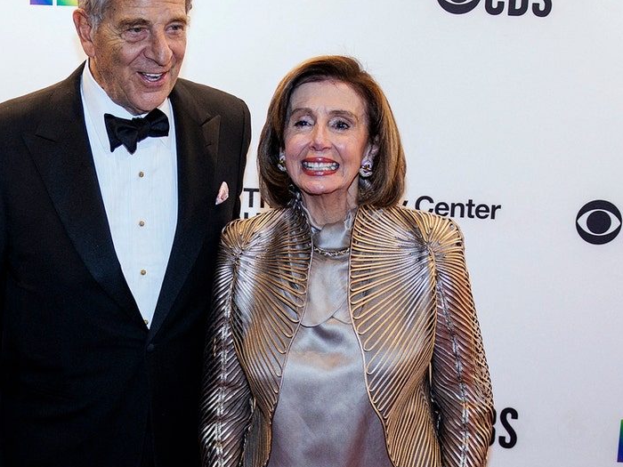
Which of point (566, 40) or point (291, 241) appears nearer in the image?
point (291, 241)

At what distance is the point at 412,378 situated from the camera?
6.03 feet

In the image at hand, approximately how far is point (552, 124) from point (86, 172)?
1743 mm

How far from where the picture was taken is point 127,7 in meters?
1.88

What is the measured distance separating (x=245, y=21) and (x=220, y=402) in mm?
1506

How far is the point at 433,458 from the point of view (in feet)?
6.18

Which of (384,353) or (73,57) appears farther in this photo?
(73,57)

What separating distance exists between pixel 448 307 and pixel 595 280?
55.4 inches

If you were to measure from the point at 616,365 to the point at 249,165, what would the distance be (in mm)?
1509

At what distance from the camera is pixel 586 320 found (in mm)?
3086

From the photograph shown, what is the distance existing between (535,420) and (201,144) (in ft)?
5.85

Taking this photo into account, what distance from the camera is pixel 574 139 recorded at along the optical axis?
2.99 meters

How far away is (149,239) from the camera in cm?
195

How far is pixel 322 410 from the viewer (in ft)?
5.89

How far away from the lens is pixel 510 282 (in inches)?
121

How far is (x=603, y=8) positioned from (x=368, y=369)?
1778 mm

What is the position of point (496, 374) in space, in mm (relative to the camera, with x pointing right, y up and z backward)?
(678, -518, -3141)

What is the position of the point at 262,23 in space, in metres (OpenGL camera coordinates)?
(-0.17, 0.73, -2.93)

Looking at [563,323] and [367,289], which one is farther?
[563,323]

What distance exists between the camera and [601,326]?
10.1 ft

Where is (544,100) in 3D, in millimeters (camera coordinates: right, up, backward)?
(800, 459, -2975)
